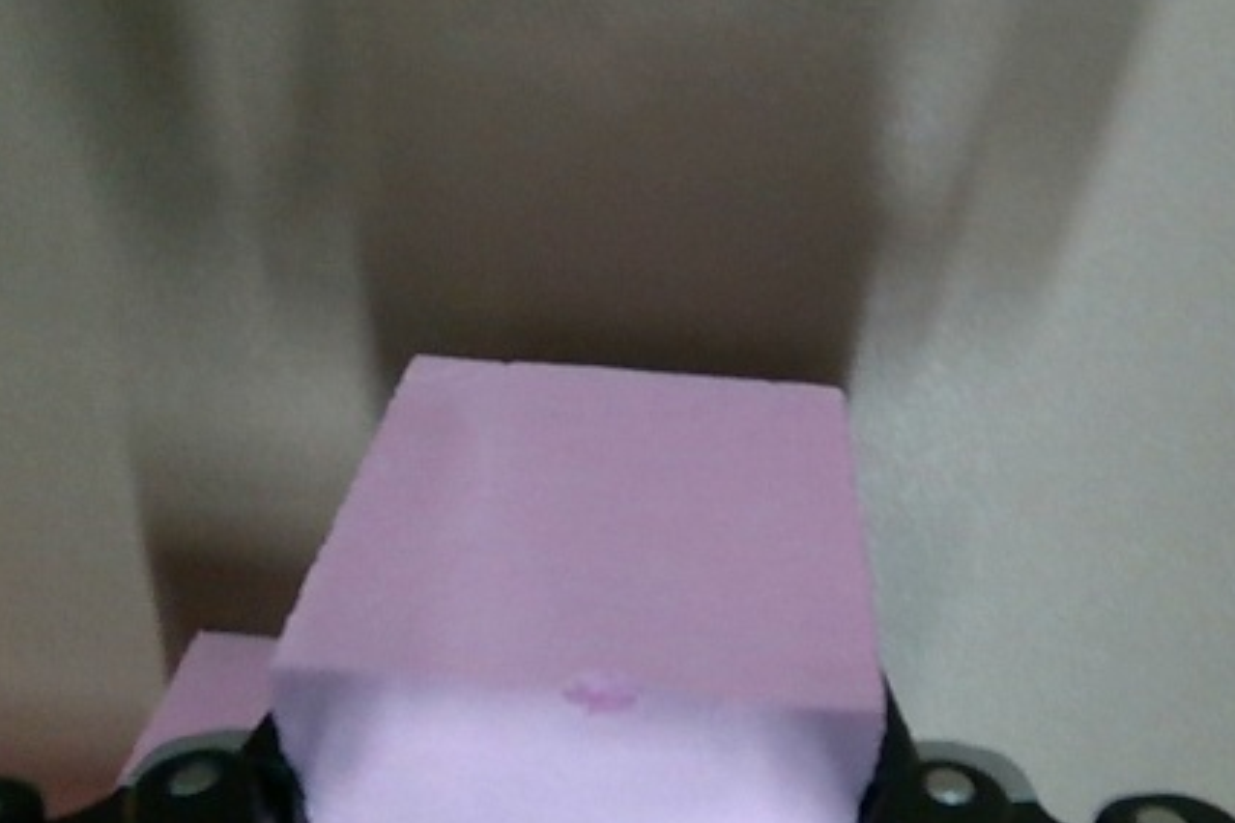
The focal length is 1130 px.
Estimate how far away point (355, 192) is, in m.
0.157
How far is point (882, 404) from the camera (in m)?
0.169
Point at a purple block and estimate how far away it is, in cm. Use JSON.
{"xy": [578, 679], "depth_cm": 10.9}
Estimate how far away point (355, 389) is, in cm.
17.4
